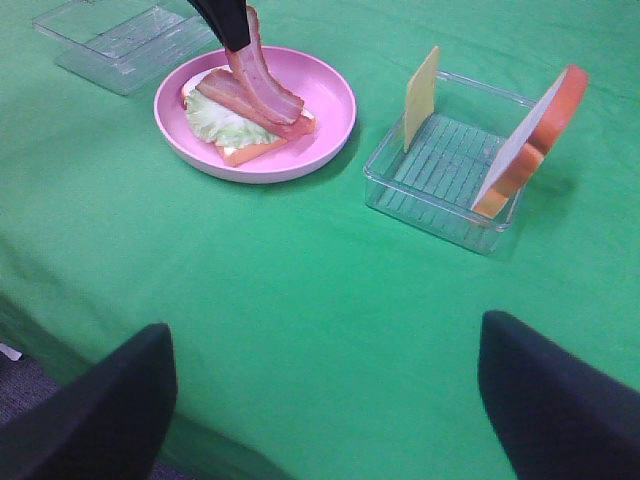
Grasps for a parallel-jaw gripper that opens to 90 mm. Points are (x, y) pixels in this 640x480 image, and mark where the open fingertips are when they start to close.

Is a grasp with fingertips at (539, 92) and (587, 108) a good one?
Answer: Yes

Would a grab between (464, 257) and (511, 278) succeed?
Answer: No

